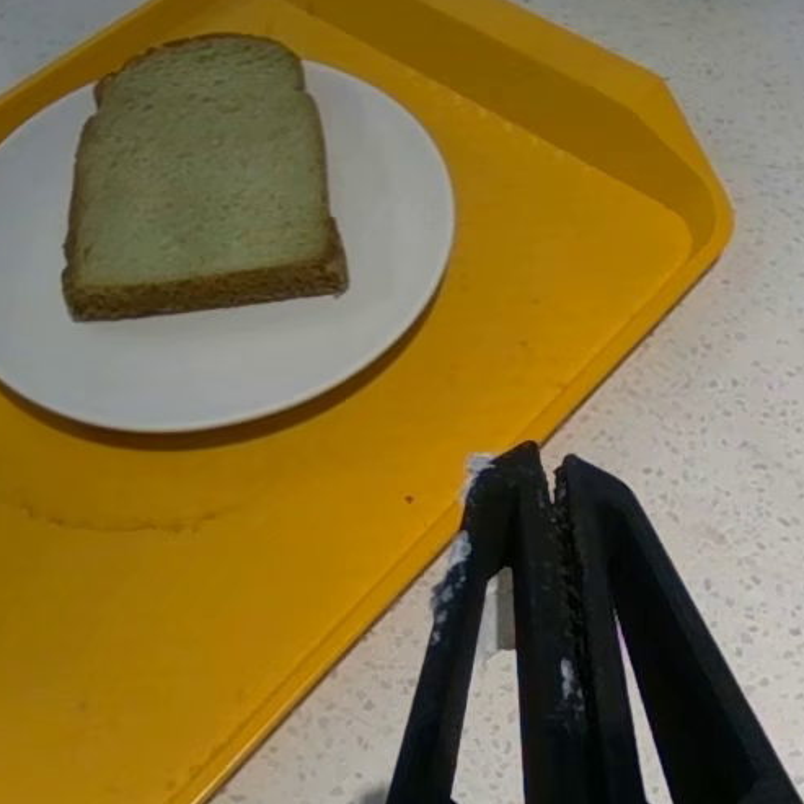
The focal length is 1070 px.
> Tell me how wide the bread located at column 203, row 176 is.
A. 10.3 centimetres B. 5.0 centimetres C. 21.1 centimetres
A.
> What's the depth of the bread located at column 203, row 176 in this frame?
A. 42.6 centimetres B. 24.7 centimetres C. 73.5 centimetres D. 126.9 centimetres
A.
